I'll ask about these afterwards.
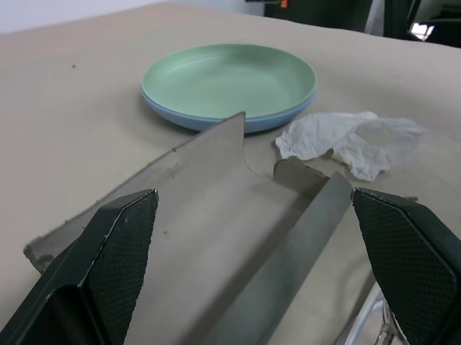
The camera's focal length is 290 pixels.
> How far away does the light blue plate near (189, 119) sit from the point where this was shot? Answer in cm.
25.4 cm
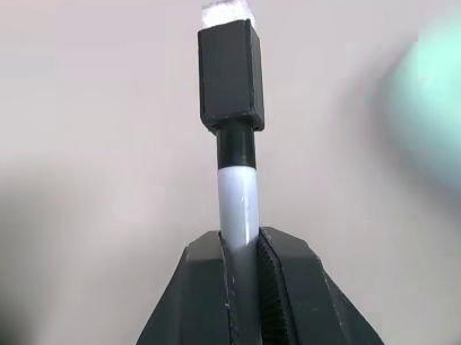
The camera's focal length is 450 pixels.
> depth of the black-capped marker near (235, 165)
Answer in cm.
9.9 cm
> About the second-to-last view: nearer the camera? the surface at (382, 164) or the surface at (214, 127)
the surface at (214, 127)
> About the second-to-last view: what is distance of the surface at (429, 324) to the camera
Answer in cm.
6.3 cm
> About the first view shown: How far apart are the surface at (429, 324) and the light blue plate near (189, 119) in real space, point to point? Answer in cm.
22.4 cm
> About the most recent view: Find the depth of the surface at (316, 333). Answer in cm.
6.3 cm
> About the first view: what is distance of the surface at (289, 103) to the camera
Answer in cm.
30.3 cm
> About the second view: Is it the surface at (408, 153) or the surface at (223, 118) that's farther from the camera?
the surface at (408, 153)
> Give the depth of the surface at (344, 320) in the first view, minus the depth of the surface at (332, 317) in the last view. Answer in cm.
7.5 cm
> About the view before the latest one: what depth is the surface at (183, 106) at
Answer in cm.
30.2 cm
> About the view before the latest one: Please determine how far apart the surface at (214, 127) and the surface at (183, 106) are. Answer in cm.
13.2 cm
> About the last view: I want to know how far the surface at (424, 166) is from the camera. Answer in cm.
24.2 cm
